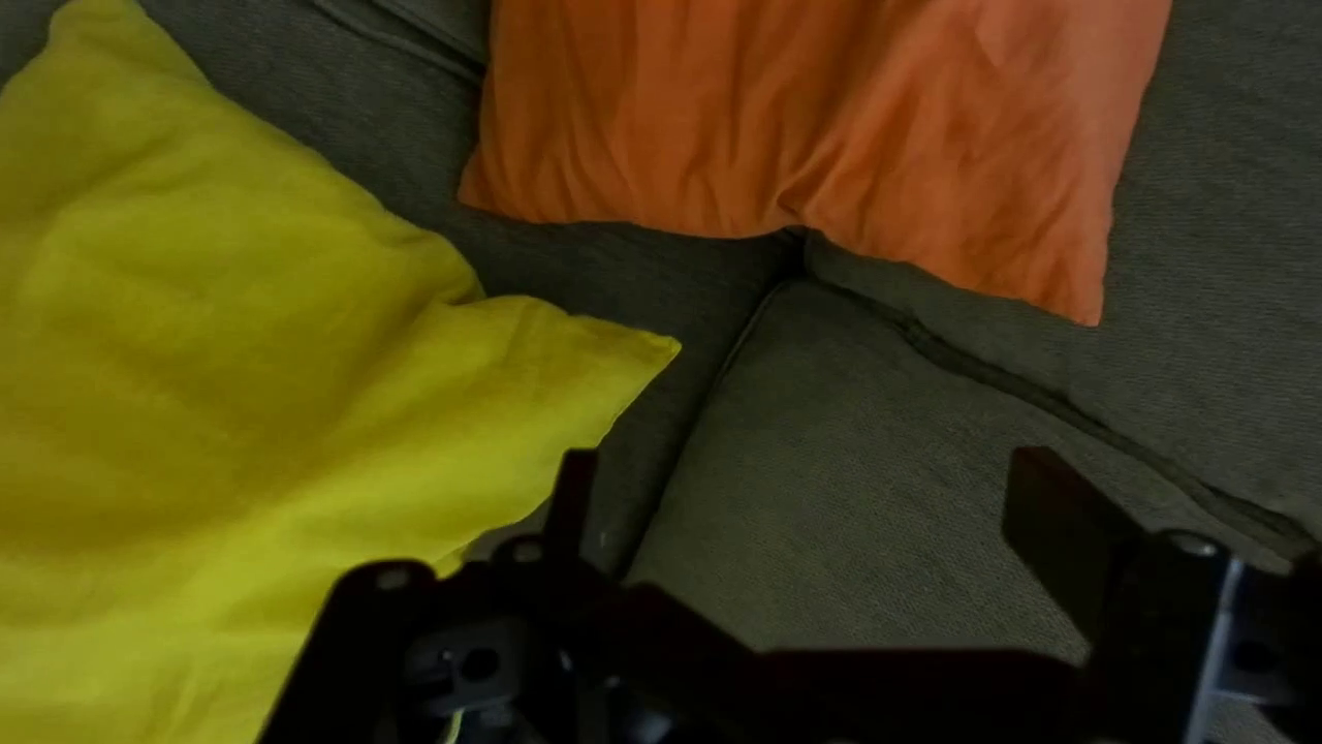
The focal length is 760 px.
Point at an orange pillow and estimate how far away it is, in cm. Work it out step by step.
Pixel: (817, 113)
Edges: (490, 44), (1121, 162)
Apparent span = √((1121 − 490)² + (162 − 44)²) = 642 px
True span ≈ 36.7 cm
Depth = focal length × true span ÷ apparent span = 760 × 36.7 ÷ 642 = 43.4 cm
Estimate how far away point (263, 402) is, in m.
0.361
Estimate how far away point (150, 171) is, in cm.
36.4
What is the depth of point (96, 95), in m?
0.369
